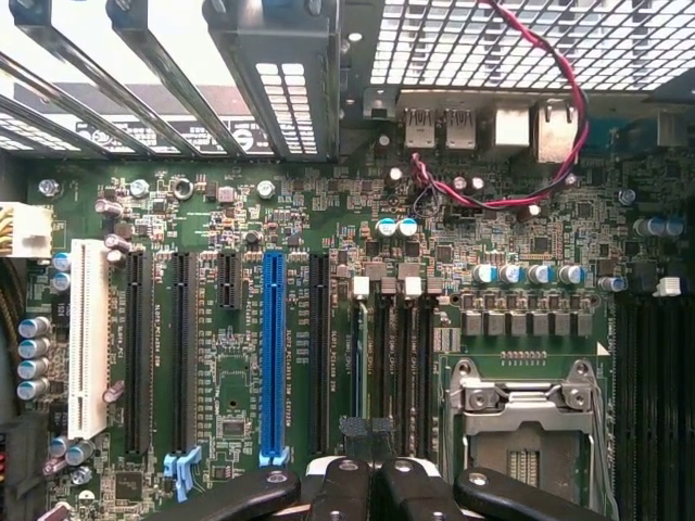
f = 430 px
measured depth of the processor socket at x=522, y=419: 193 millimeters
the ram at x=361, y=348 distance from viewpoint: 194 millimeters
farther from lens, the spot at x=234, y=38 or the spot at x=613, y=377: the spot at x=613, y=377
